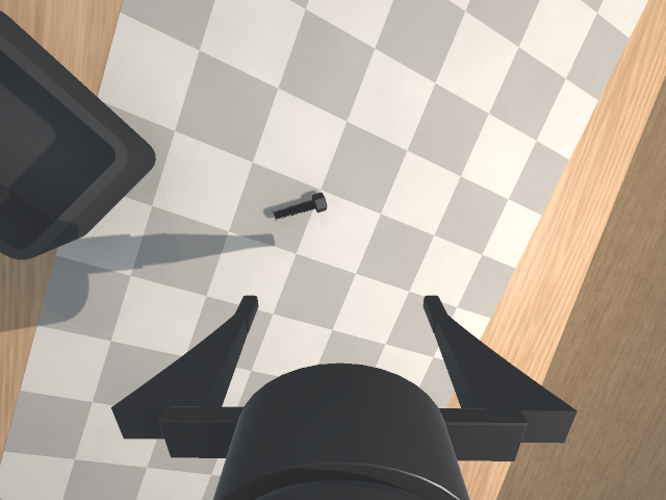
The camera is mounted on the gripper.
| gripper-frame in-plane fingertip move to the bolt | 27 millimetres to the left, 27 millimetres up |
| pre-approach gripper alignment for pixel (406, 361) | 64 millimetres to the right, 127 millimetres down |
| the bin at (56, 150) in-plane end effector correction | 180 millimetres to the left, 70 millimetres up |
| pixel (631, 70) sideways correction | 255 millimetres to the right |
